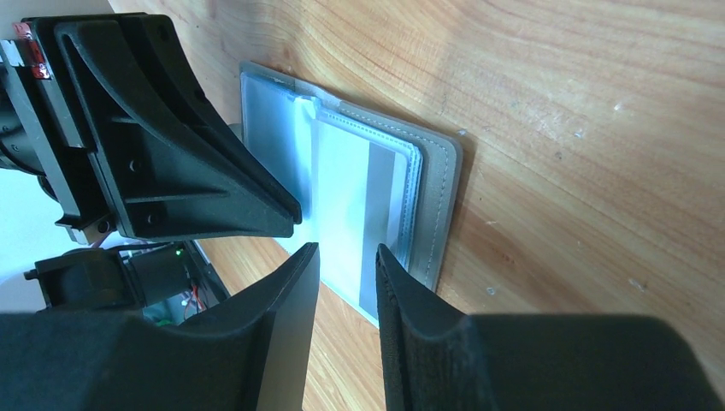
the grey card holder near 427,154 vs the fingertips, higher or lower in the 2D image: higher
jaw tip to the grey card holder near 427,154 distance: 2 in
